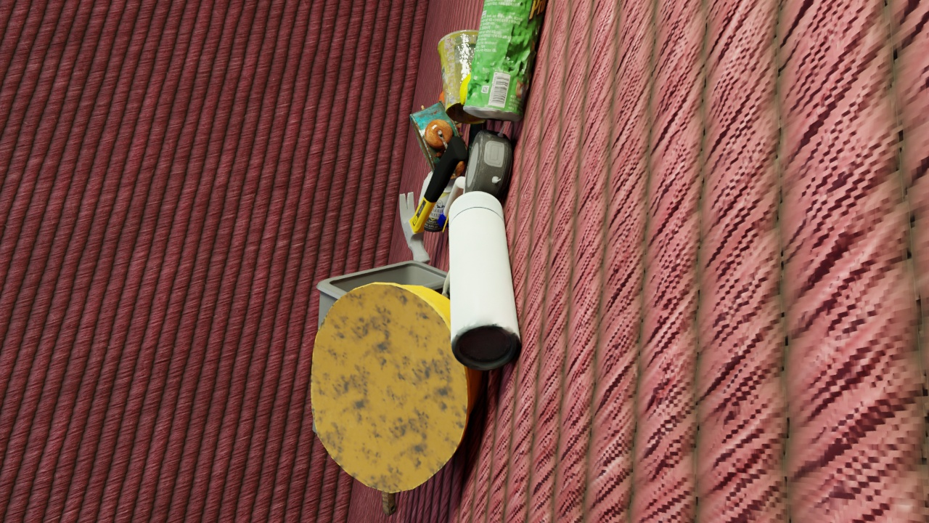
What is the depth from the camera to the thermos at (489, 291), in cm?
71.0
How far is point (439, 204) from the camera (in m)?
1.193
